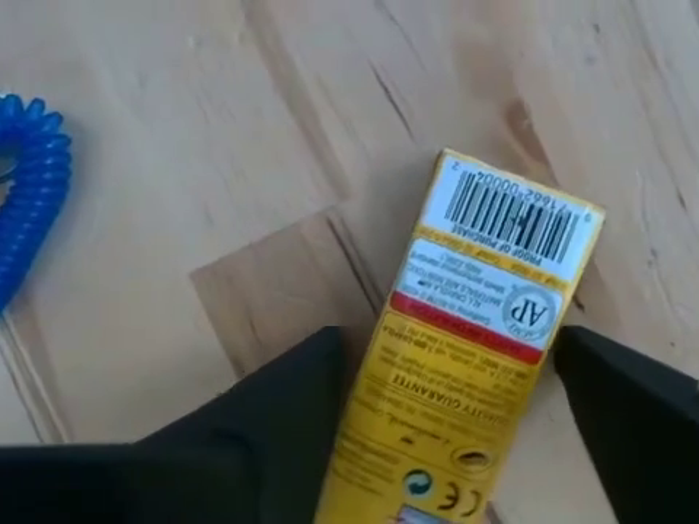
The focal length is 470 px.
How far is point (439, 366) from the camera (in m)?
0.08
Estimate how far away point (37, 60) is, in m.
0.09
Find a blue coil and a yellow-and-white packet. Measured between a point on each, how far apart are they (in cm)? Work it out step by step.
Blue coil: at (34, 198), depth ≈ 9.2 cm
Yellow-and-white packet: at (488, 312), depth ≈ 8.3 cm
Gap in the image plane ≈ 9.0 cm
Depth gap = 9.2 − 8.3 = 0.9 cm
Distance = √(gap in the image plane² + depth gap²) = √(9.0² + 0.9²) = 9.0 cm
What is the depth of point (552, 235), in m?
0.08
